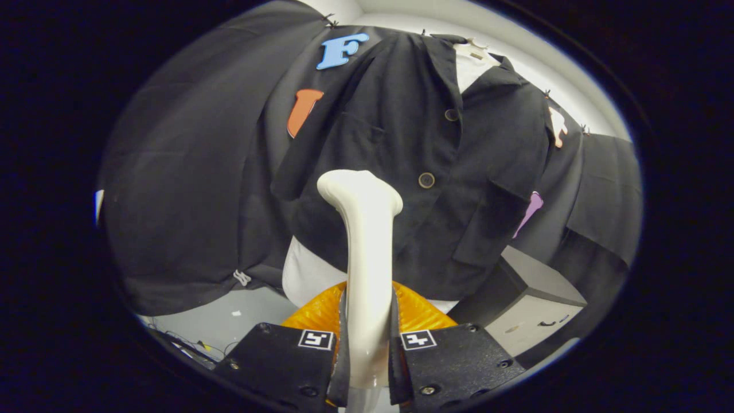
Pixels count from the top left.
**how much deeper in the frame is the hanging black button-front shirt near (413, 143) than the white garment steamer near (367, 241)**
About 131 mm.

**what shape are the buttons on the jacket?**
they're round.

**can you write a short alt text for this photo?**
wide-angle view of a gripper holding a white tool in front of a hanging dark jacket.

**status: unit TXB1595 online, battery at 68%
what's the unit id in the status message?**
TXB1595

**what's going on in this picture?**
a gripper is holding a white handheld object in front of a dark buttoned jacket hung against black curtains, with a few colorful letter shapes around it.

